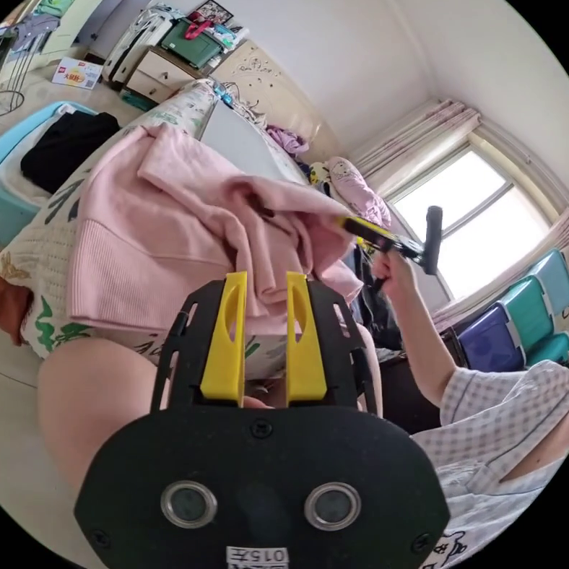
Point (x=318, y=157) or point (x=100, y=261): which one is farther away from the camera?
point (x=318, y=157)
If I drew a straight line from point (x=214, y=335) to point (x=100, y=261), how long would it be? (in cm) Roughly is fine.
16
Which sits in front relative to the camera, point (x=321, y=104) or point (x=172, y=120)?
point (x=172, y=120)
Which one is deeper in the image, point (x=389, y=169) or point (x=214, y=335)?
point (x=389, y=169)
